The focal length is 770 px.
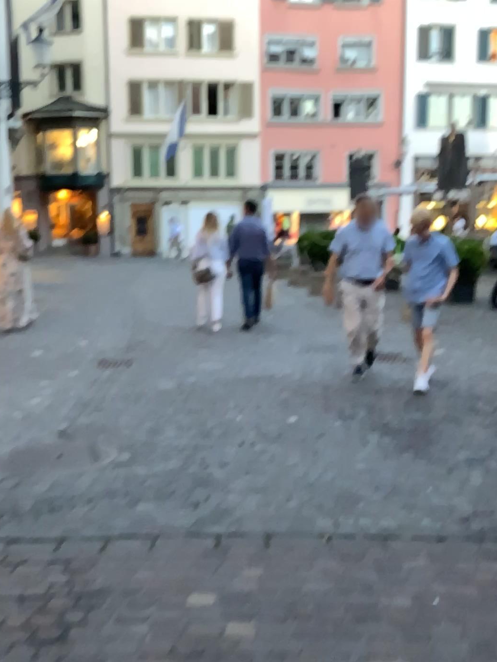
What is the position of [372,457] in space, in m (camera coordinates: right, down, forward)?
(0.68, 0.70, 4.26)

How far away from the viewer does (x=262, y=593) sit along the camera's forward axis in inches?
106

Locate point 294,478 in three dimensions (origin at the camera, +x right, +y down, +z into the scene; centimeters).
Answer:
(23, 76, 394)

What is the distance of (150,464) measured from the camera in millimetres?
4237

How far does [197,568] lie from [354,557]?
0.62 m

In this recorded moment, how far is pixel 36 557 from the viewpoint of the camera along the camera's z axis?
306 centimetres

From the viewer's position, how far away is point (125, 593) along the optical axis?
2.72 m

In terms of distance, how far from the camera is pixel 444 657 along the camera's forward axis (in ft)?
7.51

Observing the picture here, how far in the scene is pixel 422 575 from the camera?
2.84 m

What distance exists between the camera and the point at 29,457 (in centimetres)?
443

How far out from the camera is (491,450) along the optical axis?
4.38 m

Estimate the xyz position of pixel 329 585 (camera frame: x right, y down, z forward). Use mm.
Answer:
(290, 915, 2749)

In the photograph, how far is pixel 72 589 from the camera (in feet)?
9.06
